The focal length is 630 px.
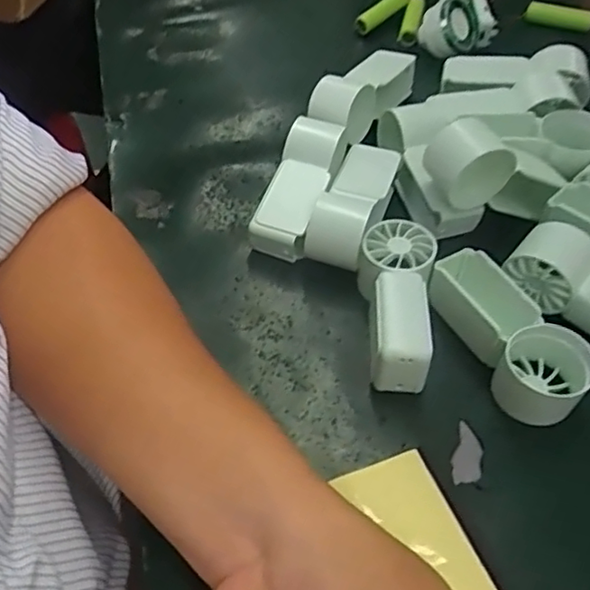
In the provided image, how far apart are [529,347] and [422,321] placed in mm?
62

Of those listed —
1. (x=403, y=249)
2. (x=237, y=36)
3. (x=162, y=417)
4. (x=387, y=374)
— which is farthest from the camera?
(x=237, y=36)

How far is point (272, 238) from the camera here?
35.8 cm

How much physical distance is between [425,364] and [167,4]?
424mm

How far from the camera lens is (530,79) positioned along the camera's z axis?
1.451 ft

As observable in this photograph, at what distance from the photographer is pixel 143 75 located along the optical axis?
49.8 centimetres

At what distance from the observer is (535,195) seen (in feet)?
1.240

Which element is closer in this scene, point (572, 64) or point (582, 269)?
point (582, 269)

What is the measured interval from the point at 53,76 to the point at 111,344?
16.93 inches

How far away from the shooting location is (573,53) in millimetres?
447

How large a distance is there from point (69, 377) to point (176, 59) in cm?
33.4

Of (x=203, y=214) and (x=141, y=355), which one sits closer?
(x=141, y=355)

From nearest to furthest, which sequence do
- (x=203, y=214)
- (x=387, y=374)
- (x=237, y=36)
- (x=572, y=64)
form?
(x=387, y=374) → (x=203, y=214) → (x=572, y=64) → (x=237, y=36)

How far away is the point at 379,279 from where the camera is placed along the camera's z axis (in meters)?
0.332

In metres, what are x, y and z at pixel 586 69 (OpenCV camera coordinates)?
(0.203, -0.157, 0.465)

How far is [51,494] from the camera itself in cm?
27.2

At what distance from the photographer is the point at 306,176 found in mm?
382

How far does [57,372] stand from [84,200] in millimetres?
88

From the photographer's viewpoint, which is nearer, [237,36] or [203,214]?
[203,214]

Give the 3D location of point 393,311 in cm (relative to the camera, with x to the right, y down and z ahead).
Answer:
(4.9, 0.9, 32.3)

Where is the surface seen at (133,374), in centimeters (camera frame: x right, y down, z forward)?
(-6.7, 3.3, 25.7)

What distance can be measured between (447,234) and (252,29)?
0.976ft

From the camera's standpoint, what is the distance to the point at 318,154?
0.382 m
